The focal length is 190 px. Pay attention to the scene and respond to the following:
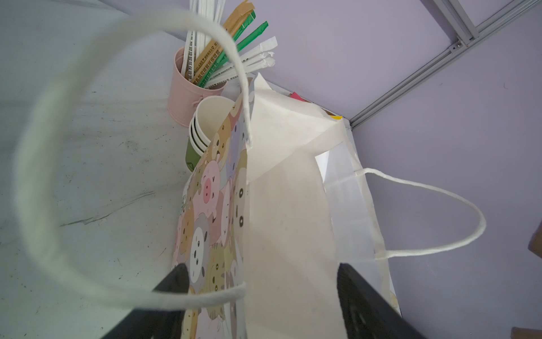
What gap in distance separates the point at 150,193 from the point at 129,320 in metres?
0.304

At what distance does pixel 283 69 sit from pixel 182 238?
0.556 m

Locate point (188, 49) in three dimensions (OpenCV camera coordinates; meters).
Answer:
(-0.136, -0.193, 0.335)

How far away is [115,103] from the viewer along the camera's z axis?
35.1 cm

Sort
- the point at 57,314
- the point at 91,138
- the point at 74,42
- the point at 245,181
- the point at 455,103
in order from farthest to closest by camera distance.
1. the point at 455,103
2. the point at 74,42
3. the point at 91,138
4. the point at 57,314
5. the point at 245,181

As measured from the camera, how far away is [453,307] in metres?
0.490

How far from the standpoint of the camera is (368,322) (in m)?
0.070

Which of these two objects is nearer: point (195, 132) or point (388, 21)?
point (195, 132)

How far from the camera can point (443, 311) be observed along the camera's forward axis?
504 mm

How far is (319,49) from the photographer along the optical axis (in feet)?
1.848

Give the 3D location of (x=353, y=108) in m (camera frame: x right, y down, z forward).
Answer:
(0.360, -0.227, 0.783)

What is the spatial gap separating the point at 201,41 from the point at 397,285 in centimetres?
81.6

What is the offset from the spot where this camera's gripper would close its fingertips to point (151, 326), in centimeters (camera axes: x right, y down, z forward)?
(-3.8, -0.1, -3.0)

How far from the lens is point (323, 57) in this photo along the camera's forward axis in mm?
588

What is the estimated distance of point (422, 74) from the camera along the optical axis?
63.0 centimetres

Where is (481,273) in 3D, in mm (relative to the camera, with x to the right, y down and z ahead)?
(522, 240, 459)

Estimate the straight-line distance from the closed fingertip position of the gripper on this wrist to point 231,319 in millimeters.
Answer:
42

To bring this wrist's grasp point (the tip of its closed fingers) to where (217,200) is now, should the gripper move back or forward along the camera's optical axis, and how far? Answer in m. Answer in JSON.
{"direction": "forward", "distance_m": 0.087}

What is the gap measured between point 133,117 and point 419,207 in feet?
2.598

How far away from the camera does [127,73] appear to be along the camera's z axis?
38.5 cm

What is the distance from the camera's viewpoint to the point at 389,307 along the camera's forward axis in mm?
67

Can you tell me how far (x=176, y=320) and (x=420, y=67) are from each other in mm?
867

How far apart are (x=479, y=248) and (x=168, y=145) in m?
0.759

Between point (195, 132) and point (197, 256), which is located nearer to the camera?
point (197, 256)

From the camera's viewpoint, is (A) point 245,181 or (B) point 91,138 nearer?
(A) point 245,181

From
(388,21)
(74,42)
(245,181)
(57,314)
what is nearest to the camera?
(245,181)

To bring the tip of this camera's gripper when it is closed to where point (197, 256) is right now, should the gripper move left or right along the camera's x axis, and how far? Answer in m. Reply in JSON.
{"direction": "left", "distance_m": 0.068}
